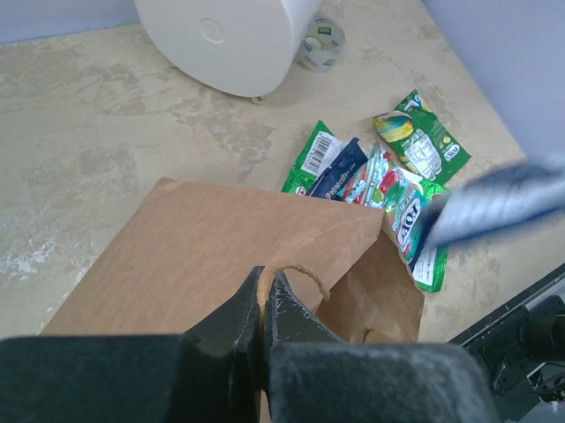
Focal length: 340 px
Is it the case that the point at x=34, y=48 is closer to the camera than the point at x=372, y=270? No.
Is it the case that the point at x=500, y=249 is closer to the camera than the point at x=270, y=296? No.
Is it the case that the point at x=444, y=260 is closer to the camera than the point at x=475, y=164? Yes.
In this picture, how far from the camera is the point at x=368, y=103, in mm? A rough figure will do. 649
